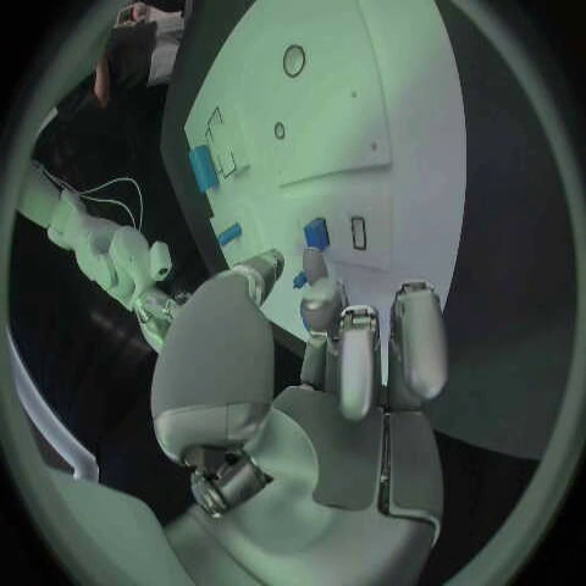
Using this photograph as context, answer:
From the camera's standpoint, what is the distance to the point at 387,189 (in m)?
0.09

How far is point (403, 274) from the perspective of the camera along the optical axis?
0.379 feet

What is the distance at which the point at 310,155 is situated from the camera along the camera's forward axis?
114 millimetres

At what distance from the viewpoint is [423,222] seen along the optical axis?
89 mm

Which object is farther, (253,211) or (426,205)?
(253,211)

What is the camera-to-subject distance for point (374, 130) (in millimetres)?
79

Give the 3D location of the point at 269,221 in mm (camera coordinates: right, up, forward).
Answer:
(-31, 68, 185)

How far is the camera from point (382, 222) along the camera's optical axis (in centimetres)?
10.7

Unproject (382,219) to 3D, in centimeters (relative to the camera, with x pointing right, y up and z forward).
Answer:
(6.2, 4.3, 10.5)

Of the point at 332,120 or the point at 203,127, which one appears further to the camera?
the point at 203,127

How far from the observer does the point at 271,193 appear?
0.16 metres

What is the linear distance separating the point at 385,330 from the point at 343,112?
0.518ft

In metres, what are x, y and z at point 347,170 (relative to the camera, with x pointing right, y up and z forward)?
(0.037, 0.072, 0.105)

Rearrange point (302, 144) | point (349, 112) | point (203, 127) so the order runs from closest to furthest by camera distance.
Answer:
point (349, 112) < point (302, 144) < point (203, 127)

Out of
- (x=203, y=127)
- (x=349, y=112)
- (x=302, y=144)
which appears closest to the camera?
(x=349, y=112)

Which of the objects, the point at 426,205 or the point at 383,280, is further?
the point at 383,280

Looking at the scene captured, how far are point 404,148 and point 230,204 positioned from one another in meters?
0.22

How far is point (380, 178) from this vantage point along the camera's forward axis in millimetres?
94

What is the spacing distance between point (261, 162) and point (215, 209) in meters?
0.15

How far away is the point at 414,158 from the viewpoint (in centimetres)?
7.3

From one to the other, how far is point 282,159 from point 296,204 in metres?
0.04

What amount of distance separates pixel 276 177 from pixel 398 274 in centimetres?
13.1

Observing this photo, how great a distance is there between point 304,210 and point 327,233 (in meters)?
0.03
